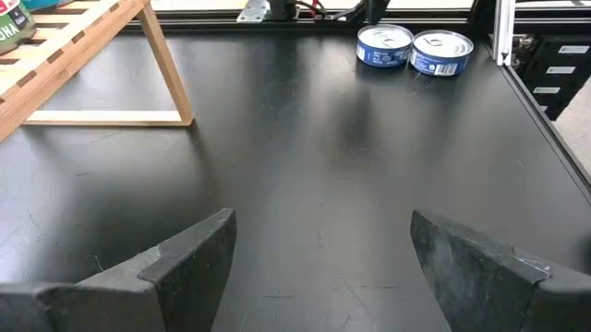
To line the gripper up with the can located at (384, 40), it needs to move twelve centimetres right.
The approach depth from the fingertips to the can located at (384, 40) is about forty-one centimetres.
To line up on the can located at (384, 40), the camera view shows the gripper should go up.
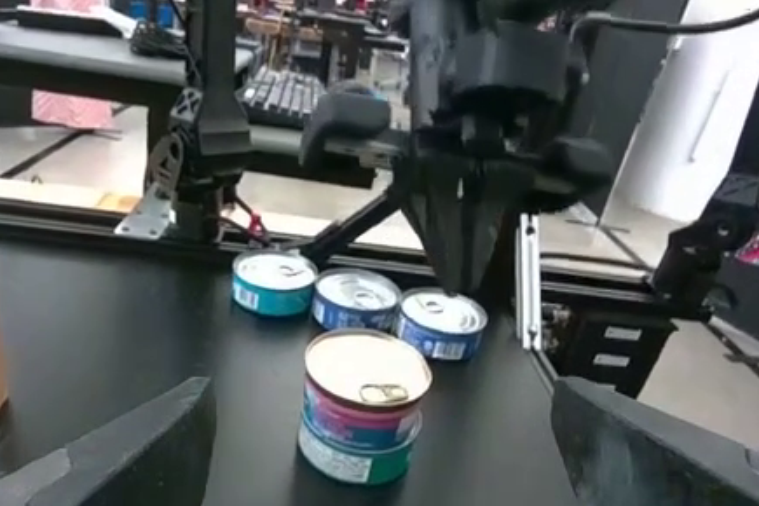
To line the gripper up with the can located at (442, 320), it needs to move nine centimetres right.
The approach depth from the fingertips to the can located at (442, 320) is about forty centimetres.
